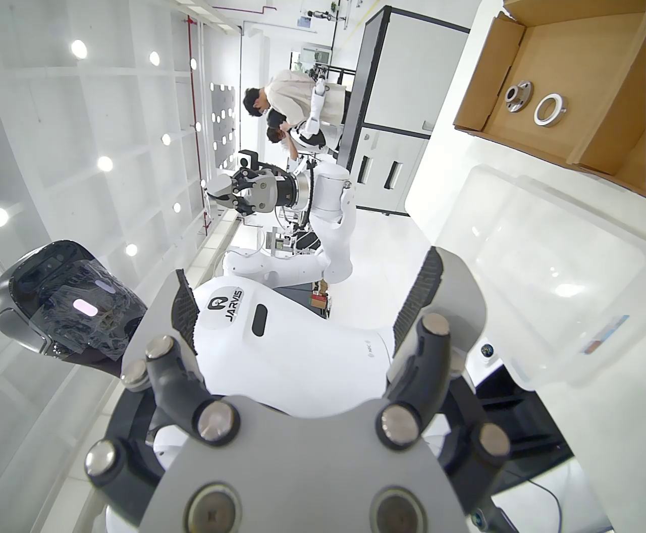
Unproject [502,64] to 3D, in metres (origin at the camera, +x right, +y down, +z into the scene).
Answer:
(0.392, -0.393, 0.441)

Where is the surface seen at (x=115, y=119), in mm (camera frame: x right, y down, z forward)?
(-2946, -2131, 3575)

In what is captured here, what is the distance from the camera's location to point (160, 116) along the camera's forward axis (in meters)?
4.481

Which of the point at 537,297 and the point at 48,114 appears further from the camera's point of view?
the point at 48,114

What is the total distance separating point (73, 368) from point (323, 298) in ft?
12.650

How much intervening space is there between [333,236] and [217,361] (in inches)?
13.80

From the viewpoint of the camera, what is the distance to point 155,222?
473.7cm

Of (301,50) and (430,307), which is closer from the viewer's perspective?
(430,307)

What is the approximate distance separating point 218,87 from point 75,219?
14.129 ft

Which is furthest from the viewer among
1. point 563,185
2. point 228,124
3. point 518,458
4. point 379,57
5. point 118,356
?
point 228,124

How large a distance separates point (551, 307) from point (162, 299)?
481 mm

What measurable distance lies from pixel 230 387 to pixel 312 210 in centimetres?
35.6

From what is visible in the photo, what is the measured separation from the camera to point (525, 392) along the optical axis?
74.2 centimetres

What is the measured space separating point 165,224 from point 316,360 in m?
5.540

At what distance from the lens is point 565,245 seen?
1.052 ft

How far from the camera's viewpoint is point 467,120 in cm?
50.6

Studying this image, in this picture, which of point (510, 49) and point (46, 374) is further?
point (46, 374)

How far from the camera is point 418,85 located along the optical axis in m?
0.865

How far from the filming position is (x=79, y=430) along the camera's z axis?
342.9cm

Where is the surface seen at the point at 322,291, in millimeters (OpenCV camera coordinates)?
(237, 626, 4672)

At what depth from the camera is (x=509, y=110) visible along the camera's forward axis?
433mm

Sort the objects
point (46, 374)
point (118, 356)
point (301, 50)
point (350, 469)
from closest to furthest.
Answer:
point (350, 469) → point (118, 356) → point (46, 374) → point (301, 50)

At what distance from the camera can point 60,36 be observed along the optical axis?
252.2 cm
